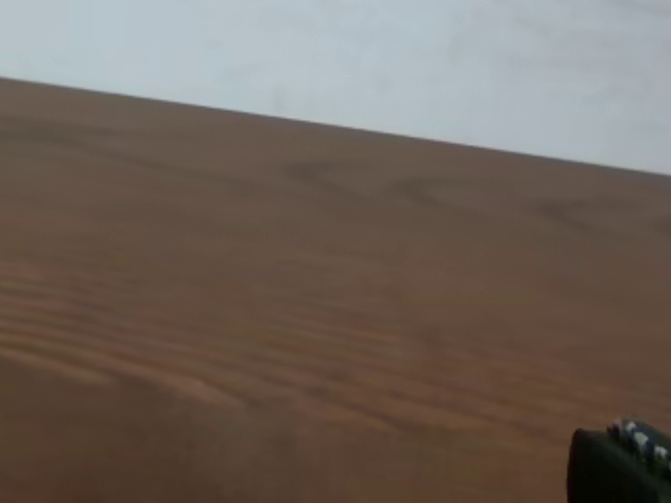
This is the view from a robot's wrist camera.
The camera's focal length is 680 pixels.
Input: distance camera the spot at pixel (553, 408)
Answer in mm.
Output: 358
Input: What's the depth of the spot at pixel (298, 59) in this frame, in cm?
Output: 58.4
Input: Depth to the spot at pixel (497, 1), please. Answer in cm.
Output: 55.6
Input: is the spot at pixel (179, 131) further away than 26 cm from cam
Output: Yes
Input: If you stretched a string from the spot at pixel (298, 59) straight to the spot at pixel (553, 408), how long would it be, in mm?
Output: 364
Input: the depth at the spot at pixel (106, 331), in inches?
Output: 13.7
